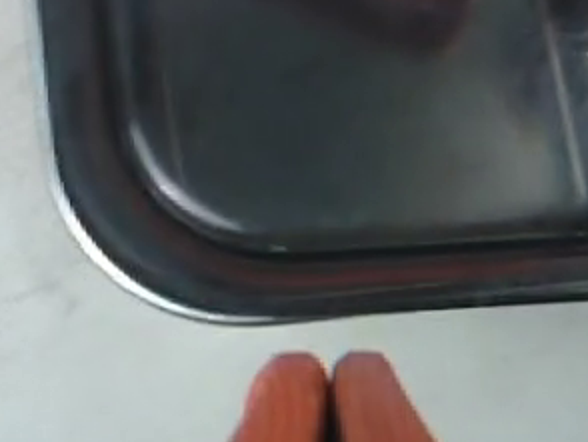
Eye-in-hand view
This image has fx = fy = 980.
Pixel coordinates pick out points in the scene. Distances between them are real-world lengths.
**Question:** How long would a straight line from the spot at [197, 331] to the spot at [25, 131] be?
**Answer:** Approx. 0.069 m.

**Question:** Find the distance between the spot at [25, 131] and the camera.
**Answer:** Approx. 0.257 m.

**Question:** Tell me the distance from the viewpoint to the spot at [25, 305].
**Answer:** Approx. 0.250 m.

